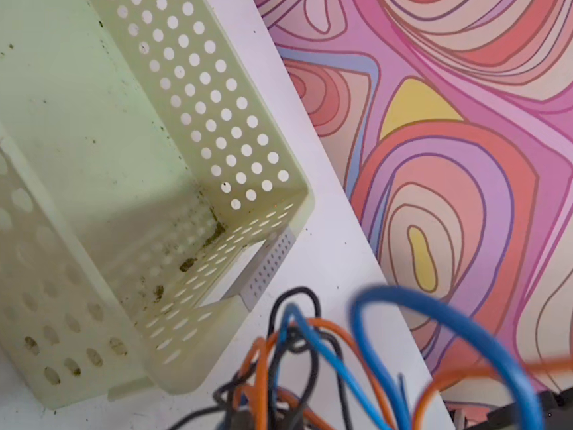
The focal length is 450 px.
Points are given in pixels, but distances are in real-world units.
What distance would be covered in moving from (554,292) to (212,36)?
54.7 cm

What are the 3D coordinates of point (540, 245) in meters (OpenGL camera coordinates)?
(0.332, -0.035, -0.612)

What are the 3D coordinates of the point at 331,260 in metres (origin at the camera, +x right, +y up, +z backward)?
(0.050, -0.046, -0.516)

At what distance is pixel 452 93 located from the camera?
62.8 centimetres

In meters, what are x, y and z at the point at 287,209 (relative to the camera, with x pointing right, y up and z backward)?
(0.000, 0.005, -0.325)

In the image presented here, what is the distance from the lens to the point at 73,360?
175 millimetres

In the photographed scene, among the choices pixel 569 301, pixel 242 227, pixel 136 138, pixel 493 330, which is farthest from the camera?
pixel 493 330

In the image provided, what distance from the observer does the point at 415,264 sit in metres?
0.687

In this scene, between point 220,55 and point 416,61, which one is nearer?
point 220,55

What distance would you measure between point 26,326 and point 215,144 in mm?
201

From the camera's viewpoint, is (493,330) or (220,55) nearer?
(220,55)

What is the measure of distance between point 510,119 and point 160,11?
0.481 metres

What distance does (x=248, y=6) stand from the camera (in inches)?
25.02

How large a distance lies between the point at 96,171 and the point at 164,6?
132 mm

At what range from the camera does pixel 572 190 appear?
587 mm

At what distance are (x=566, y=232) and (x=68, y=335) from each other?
616mm

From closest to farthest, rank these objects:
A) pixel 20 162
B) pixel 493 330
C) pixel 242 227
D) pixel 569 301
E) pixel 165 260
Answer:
pixel 20 162
pixel 165 260
pixel 242 227
pixel 569 301
pixel 493 330

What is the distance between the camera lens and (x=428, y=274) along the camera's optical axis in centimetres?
68.1

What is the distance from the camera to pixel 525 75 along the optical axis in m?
0.588

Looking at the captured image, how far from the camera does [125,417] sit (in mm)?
232

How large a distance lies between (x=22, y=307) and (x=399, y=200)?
0.581 metres

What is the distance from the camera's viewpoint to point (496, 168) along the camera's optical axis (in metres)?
0.619
